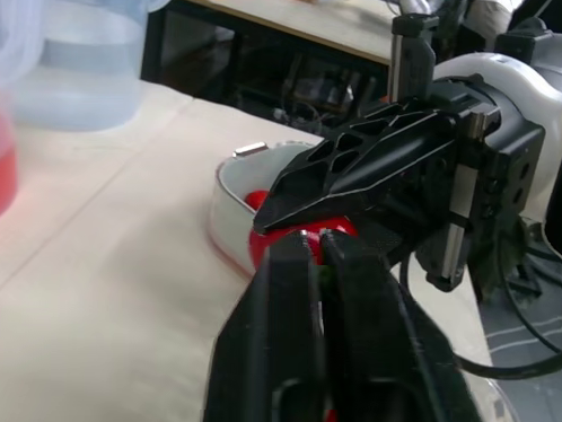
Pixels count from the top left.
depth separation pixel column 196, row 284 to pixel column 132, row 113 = 20.1 centimeters
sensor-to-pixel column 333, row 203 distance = 12.9 centimeters
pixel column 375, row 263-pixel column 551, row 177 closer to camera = Pixel column 375, row 263
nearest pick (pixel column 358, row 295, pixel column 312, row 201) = Pixel column 358, row 295
